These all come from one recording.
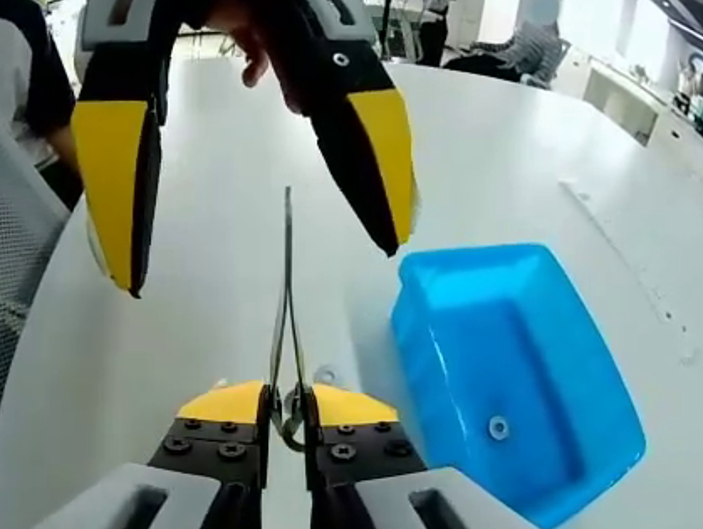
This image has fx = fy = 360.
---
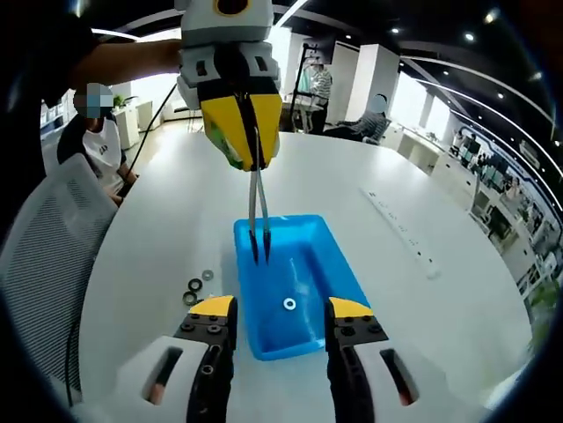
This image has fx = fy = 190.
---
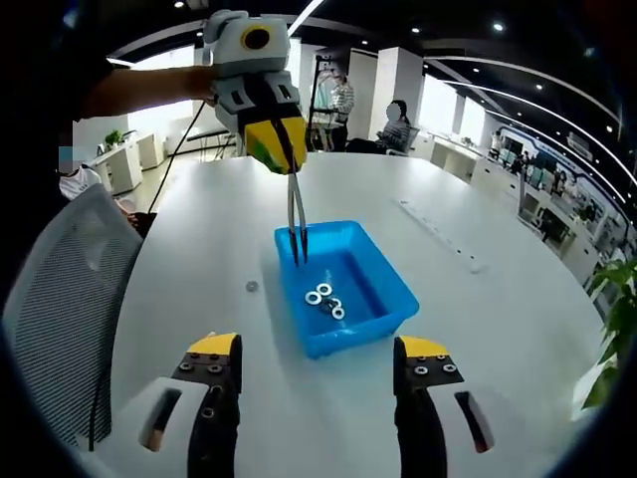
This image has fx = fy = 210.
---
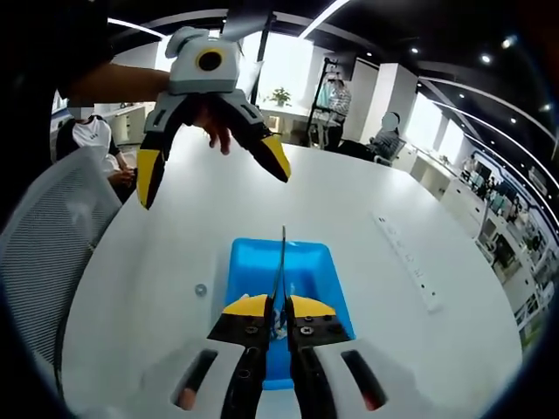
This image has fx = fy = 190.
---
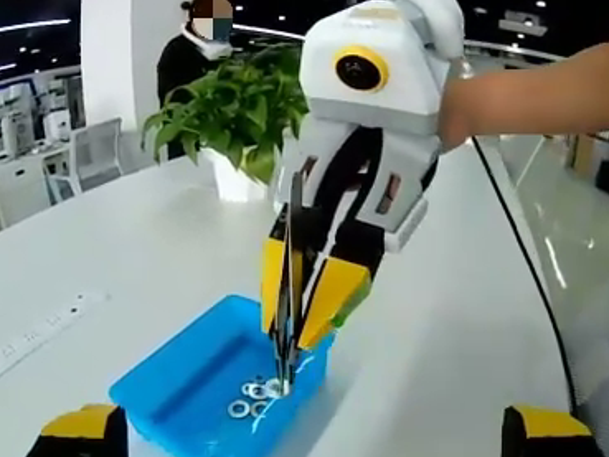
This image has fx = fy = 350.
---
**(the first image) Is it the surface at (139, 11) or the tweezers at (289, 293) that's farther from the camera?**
tweezers at (289, 293)

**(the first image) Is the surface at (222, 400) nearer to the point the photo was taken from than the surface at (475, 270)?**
Yes

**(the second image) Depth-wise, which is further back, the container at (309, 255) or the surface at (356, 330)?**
container at (309, 255)

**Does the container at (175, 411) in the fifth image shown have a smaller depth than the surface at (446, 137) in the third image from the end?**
Yes

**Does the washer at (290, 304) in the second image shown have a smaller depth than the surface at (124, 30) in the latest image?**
Yes

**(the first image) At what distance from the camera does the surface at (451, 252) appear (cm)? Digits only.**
20.9

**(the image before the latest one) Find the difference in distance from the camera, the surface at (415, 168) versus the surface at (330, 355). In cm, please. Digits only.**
231.0

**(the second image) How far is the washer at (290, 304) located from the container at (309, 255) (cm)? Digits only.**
8.3

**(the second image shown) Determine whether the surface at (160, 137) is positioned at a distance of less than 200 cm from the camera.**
No

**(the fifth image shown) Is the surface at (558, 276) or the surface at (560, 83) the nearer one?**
surface at (560, 83)

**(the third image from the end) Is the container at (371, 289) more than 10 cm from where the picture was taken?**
Yes

